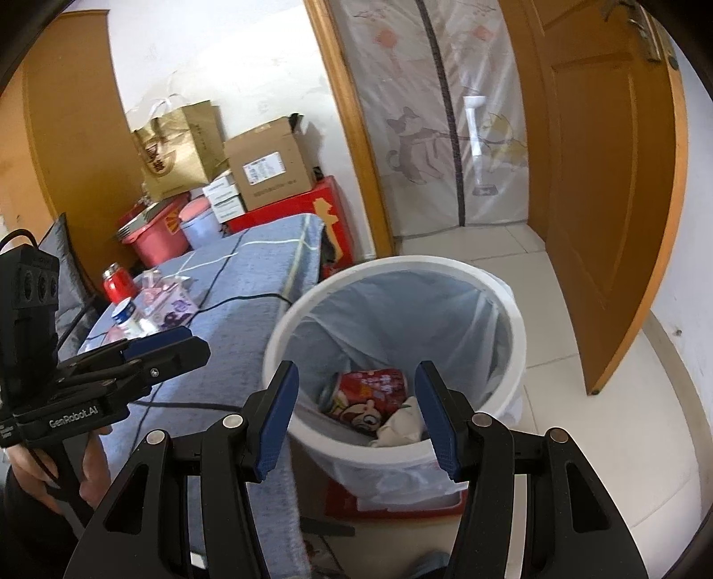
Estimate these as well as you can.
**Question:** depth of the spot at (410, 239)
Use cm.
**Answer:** 139.5 centimeters.

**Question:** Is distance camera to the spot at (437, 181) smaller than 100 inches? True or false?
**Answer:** True.

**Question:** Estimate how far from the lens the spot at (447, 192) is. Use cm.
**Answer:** 122.6 centimeters.

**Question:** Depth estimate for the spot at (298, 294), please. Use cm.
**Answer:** 37.3 centimeters.

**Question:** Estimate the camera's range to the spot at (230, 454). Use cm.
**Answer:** 6.0 centimeters.

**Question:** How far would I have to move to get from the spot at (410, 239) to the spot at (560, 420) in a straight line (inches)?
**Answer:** 43.7 inches.

